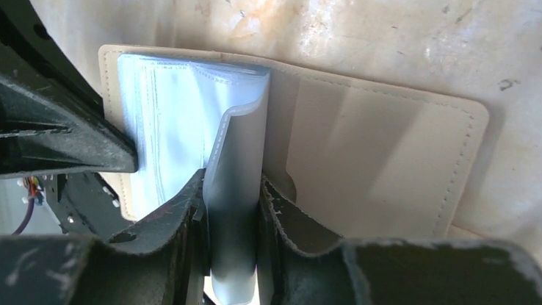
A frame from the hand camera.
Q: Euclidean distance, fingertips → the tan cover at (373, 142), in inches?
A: 2.5 in
